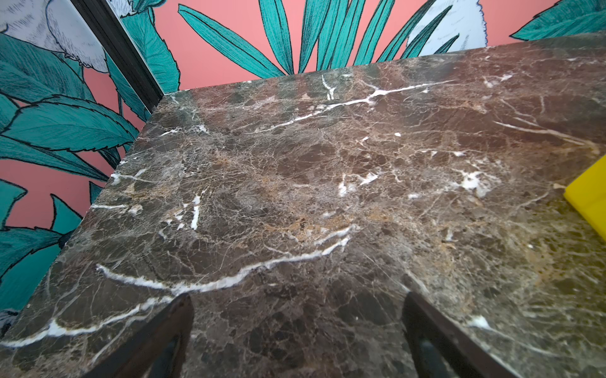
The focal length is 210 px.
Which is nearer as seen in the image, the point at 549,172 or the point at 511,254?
the point at 511,254

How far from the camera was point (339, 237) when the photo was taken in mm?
177

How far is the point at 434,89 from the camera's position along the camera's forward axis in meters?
0.28

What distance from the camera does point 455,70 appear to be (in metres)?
0.30

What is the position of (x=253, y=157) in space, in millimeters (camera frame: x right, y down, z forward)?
(-51, -27, 249)

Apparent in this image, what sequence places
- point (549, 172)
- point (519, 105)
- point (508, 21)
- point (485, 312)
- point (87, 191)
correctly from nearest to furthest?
1. point (485, 312)
2. point (549, 172)
3. point (519, 105)
4. point (87, 191)
5. point (508, 21)

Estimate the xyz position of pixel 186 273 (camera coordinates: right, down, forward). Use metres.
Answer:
(-0.092, 0.070, 0.176)

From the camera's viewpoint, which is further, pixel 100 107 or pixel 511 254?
pixel 100 107

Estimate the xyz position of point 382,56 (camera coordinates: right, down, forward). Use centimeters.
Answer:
(15.1, -21.2, 37.9)

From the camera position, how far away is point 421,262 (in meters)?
0.16

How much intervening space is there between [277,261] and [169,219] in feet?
0.40

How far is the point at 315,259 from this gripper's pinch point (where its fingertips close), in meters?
0.08

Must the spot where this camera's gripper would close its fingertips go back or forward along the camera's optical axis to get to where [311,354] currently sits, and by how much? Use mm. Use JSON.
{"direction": "forward", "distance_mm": 39}

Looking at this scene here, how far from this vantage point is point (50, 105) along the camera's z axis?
0.26 m

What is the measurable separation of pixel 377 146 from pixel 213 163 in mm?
188

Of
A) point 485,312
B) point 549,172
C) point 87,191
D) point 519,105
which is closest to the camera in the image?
point 485,312

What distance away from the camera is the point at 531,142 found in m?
0.21

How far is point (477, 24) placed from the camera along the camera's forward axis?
0.35m

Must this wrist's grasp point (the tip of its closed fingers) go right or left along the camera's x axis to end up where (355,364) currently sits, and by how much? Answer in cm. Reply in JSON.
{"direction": "right", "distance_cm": 3.6}

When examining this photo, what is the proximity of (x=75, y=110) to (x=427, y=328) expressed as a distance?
0.43 m

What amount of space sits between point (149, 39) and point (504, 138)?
51.2 cm

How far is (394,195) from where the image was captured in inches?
7.65

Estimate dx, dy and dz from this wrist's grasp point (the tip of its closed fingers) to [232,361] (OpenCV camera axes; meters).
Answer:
(-0.041, 0.056, 0.042)

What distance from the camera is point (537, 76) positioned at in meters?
0.27

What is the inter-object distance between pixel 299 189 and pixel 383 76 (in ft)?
0.74

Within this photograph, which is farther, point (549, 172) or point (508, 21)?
point (508, 21)

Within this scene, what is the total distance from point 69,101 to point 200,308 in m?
0.32
